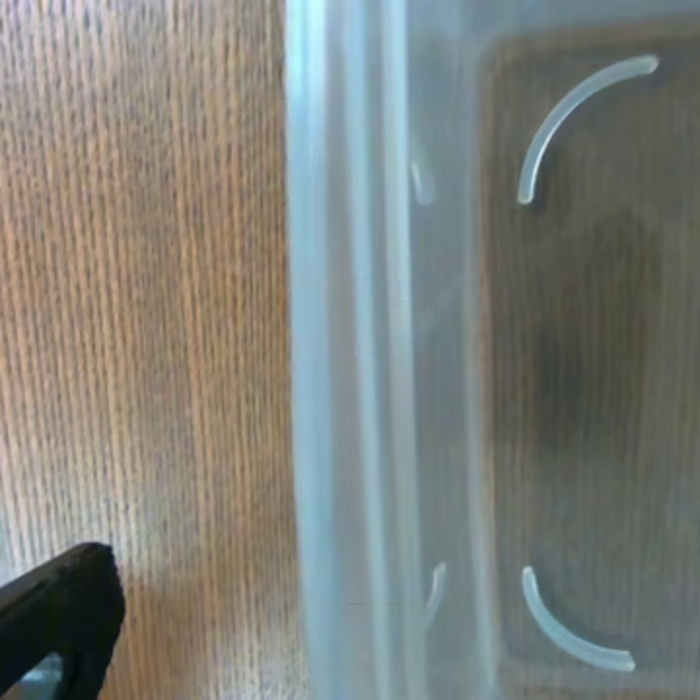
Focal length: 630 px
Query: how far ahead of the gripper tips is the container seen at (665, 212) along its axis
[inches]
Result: About 2.7 inches along the axis.
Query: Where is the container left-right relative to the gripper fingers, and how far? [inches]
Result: Around 2.1 inches to the right.
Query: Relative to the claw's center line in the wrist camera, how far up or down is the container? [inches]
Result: Move 1.5 inches up.
